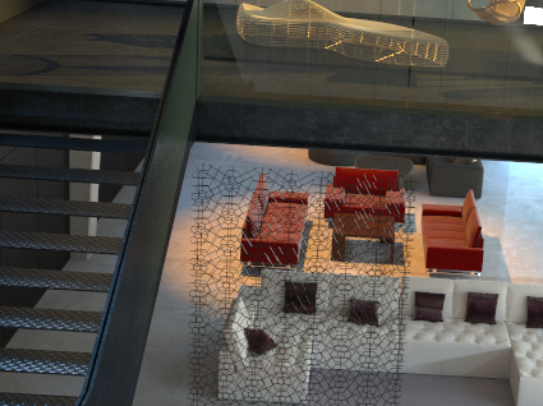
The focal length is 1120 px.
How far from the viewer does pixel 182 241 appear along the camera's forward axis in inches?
669

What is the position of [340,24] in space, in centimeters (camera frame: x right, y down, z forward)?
(103, -266, 1660)

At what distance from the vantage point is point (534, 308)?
1335 centimetres

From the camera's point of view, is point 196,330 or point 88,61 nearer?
point 88,61

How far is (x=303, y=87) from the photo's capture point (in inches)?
641

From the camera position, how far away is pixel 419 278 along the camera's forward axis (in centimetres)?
1361

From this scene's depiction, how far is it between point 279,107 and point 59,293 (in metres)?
6.69

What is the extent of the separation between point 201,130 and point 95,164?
6659 mm

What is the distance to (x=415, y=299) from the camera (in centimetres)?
1353

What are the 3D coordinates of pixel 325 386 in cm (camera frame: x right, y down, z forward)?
(62, 206, 1278)

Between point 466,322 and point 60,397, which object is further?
point 466,322

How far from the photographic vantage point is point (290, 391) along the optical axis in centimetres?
1234

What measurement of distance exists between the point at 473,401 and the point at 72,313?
598cm

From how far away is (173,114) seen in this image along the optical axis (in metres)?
8.23

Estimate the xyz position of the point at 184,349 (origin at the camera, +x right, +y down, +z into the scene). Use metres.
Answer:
(-1.01, 1.73, 13.61)

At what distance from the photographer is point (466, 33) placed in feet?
51.7

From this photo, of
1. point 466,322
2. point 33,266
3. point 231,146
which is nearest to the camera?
point 466,322

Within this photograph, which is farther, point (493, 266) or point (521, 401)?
point (493, 266)

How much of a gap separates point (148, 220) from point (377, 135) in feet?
8.24

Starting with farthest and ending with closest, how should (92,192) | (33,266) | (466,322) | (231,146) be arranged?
(231,146)
(92,192)
(33,266)
(466,322)

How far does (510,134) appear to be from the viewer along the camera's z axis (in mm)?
9214

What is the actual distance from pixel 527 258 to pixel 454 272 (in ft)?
5.24

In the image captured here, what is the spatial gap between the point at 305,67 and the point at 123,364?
10.1 meters
